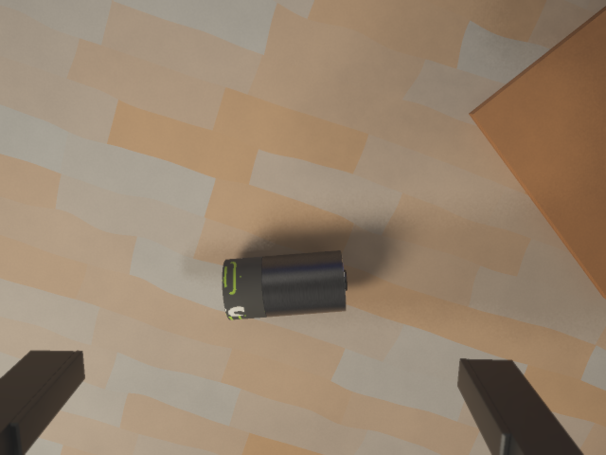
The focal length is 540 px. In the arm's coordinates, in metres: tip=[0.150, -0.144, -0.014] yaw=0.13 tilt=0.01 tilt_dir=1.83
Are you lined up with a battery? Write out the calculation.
Battery: pixel (284, 285)
Going straight down, the gripper lands at: (282, 291)
Error right in the picture ≈ 0.000 m
Error up in the picture ≈ 0.002 m
Picture right, in the arm's axes = (cos(yaw), sin(yaw)) = (cos(0.13), sin(0.13)) = (0.992, 0.130)
Picture up, in the arm's axes = (-sin(yaw), cos(yaw)) = (-0.130, 0.992)
Move = error right · picture right + error up · picture up = 0.000 · (0.992, 0.130) + 0.002 · (-0.130, 0.992) = (0.000, 0.002) m
Goal = tip + move = (0.150, -0.144) + (0.000, 0.002) = (0.150, -0.142) m
Length of the move = √(0.000² + 0.002²) = 0.002 m
Lined up (within 0.02 m)? 0.002 < 0.02, so yes
